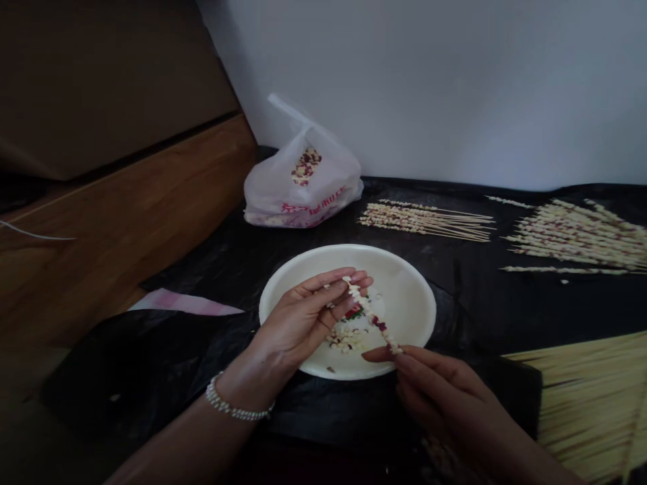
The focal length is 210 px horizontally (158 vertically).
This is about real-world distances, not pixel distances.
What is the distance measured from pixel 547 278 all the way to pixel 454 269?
0.138m

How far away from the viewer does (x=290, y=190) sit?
1.143 ft

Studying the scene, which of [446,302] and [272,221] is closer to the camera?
[446,302]

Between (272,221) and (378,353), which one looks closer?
(378,353)

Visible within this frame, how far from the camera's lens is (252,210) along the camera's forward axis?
41.7cm

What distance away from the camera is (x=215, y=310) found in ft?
1.092

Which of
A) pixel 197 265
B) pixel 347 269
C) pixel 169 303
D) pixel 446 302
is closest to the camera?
pixel 347 269

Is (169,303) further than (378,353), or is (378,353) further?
(169,303)

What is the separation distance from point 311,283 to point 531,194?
1.843 feet

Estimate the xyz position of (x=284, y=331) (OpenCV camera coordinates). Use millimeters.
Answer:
(-35, 105, 190)

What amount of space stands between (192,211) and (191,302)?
8.88 inches

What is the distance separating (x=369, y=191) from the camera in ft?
1.703

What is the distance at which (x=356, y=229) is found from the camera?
0.434 meters

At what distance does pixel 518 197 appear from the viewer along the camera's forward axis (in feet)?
1.463

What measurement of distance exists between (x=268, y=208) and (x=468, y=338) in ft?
1.320

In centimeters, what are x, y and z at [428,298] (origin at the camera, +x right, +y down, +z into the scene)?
(12.9, 9.1, 24.8)

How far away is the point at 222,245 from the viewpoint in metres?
0.440

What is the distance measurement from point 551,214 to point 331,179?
17.02 inches

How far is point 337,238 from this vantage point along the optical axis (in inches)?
16.74

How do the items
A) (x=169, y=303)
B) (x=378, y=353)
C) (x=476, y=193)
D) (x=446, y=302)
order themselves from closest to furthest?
(x=378, y=353) → (x=446, y=302) → (x=169, y=303) → (x=476, y=193)

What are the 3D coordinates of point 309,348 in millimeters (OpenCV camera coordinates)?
(-13, 135, 201)

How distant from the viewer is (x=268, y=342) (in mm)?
186

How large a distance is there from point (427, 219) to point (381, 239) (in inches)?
4.45
